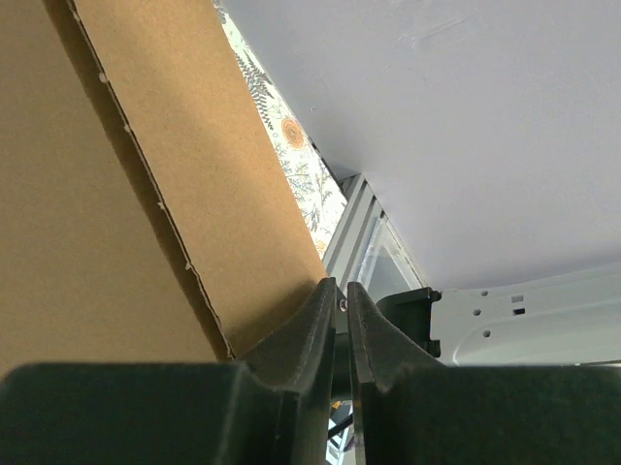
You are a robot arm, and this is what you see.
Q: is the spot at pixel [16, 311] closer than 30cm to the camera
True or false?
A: True
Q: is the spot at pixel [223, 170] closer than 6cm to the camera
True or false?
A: False
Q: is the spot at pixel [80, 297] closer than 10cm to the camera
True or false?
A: False
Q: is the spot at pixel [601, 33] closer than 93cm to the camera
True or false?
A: True
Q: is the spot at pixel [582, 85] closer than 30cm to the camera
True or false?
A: False
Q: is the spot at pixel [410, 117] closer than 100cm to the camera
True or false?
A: True
